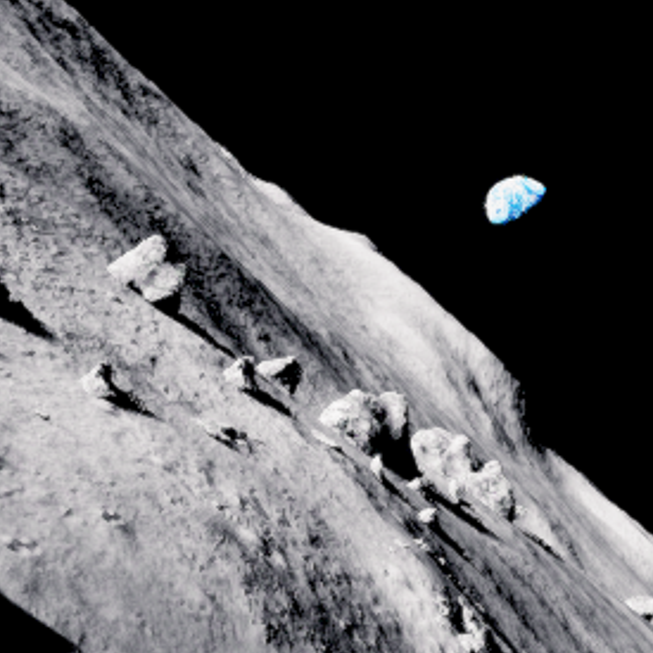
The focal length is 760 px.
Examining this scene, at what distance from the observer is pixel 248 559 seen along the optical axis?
24.3 m

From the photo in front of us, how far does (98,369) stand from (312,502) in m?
12.1

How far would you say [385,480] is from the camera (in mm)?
62413

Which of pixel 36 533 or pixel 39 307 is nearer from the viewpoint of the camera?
pixel 36 533

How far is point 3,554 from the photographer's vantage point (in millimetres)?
14788

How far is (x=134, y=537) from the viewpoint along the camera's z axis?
1956cm

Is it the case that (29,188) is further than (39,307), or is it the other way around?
(29,188)

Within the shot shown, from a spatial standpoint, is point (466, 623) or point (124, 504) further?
point (466, 623)

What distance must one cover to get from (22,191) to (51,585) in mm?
56177

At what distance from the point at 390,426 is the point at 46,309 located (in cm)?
4384

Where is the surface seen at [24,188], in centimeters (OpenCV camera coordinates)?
(-2491, -1196, 6605)

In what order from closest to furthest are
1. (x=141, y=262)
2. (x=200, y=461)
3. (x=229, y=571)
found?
(x=229, y=571), (x=200, y=461), (x=141, y=262)

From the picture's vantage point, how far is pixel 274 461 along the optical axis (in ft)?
135

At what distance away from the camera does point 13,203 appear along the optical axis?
59852mm

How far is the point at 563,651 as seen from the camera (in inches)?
2566

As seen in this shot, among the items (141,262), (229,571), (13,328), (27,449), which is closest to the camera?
(27,449)

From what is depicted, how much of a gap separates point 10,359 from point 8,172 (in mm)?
40985

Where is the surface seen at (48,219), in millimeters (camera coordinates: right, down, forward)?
(-22093, -9044, 63800)

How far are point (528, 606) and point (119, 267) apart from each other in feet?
149

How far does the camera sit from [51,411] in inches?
1045

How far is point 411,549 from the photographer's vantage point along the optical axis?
40461 millimetres

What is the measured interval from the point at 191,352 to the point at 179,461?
87.7 feet

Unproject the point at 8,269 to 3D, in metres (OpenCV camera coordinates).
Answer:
(-18.18, -3.65, 46.54)
